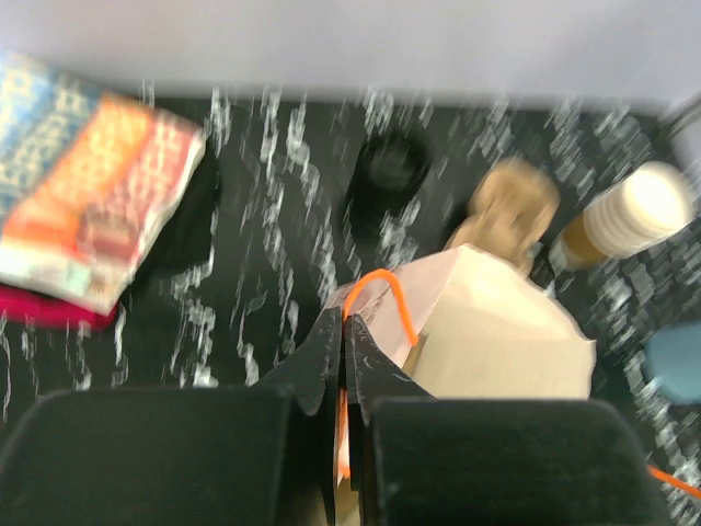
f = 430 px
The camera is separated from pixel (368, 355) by 10.0 centimetres.
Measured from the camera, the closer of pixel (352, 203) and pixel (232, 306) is pixel (232, 306).
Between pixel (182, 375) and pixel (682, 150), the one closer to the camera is pixel (182, 375).
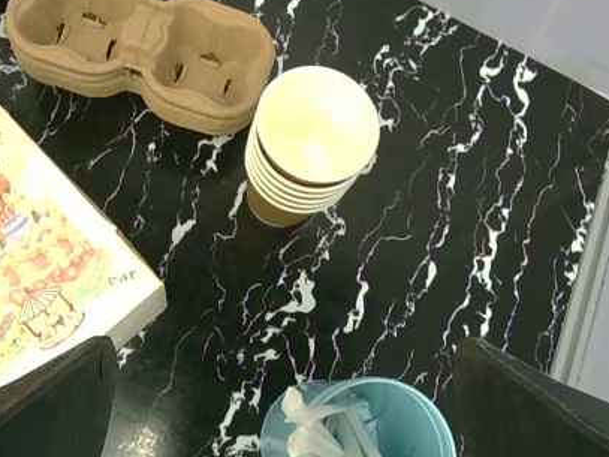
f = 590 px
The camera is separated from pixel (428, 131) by 61.9 centimetres.
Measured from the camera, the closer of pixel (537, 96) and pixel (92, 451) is pixel (92, 451).
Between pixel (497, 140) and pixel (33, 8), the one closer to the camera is pixel (33, 8).
